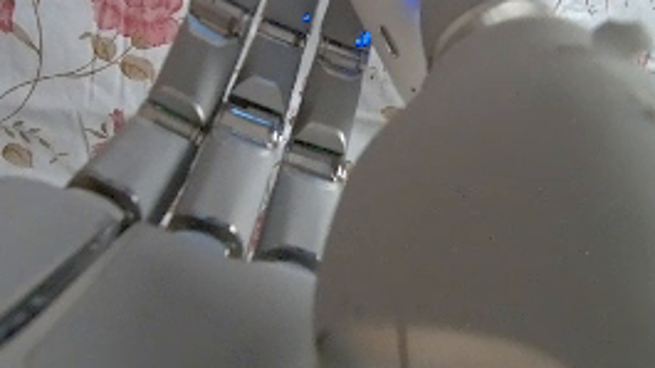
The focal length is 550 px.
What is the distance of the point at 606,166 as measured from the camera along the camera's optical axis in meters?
0.055

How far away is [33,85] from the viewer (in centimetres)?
45.6

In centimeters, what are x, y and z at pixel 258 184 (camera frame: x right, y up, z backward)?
(-1.6, 0.0, -12.6)

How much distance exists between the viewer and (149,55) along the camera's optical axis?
1.576ft

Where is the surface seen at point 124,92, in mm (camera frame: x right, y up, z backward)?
(-178, 76, -483)

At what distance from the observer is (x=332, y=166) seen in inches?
5.40

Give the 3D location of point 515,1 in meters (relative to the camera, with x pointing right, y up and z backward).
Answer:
(0.032, 0.029, -0.091)

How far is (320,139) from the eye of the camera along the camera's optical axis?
137 mm

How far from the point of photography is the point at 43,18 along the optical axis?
44.2 centimetres

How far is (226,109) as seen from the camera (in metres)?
0.128

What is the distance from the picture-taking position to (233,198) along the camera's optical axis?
4.69 inches

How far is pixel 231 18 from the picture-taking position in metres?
0.124

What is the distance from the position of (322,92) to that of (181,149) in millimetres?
40
